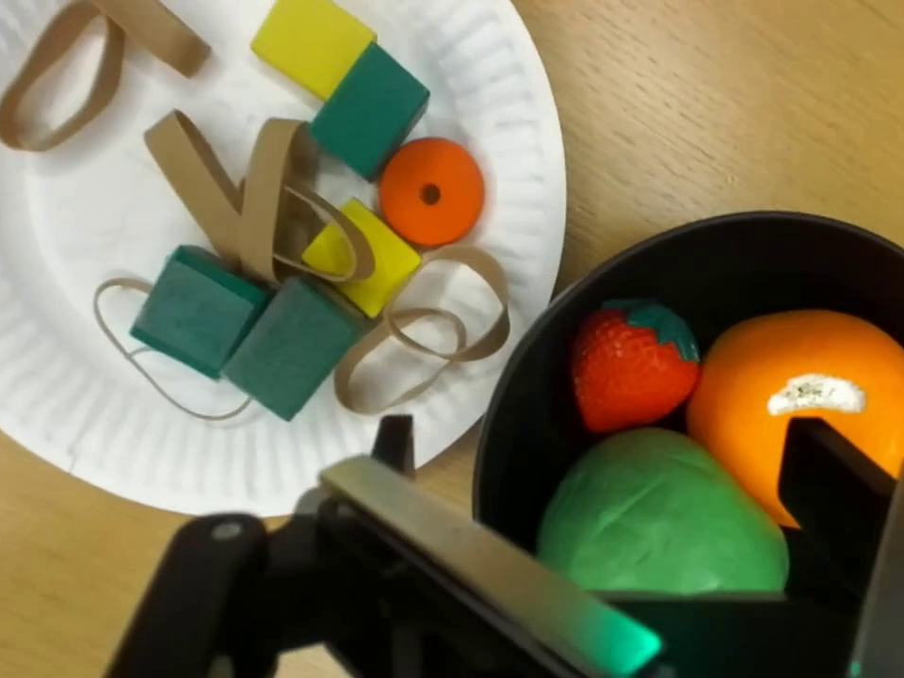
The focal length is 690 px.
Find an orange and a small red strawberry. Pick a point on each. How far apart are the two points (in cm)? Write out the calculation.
Orange: pixel (863, 367), depth ≈ 20.8 cm
Small red strawberry: pixel (631, 371), depth ≈ 22.2 cm
Difference across the image ≈ 6.6 cm
Depth difference = 22.2 - 20.8 = 1.4 cm
Total distance = √(difference across the image² + depth difference²) = √(6.6² + 1.4²) = 6.7 cm
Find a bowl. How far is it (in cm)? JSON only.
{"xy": [770, 236], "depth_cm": 21.0}
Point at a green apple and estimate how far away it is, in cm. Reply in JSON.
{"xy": [662, 518], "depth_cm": 19.8}
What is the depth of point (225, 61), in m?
0.238
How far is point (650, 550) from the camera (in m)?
0.195
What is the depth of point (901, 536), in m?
0.099
